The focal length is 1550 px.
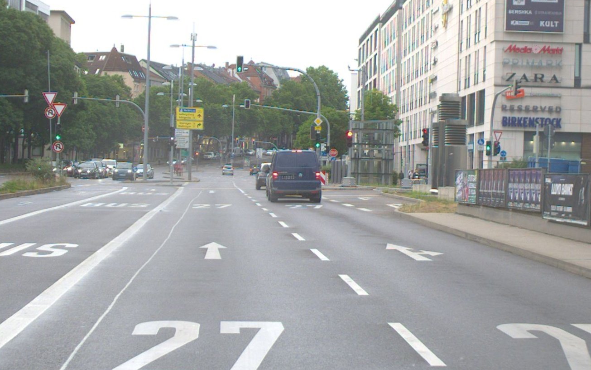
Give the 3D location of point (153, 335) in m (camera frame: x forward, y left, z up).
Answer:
(13.62, 1.25, -1.32)

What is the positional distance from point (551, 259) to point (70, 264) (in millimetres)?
7322

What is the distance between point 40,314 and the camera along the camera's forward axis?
1510 cm

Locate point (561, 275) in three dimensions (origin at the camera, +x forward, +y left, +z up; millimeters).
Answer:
(21326, -3636, -1220)

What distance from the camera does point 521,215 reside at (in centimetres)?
3449

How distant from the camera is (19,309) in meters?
15.5

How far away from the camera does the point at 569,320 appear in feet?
50.6

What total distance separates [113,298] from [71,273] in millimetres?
3571

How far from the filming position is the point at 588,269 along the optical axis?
838 inches

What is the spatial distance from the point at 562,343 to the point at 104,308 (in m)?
4.93

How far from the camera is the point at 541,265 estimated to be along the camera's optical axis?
23534 millimetres

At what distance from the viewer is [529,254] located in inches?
1005

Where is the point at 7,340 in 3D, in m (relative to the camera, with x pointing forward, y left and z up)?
(12.85, 2.40, -1.29)

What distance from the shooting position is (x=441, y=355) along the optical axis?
40.6 ft

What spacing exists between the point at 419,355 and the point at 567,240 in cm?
1653

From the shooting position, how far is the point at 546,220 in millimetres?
31774

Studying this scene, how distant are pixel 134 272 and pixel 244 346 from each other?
810 centimetres
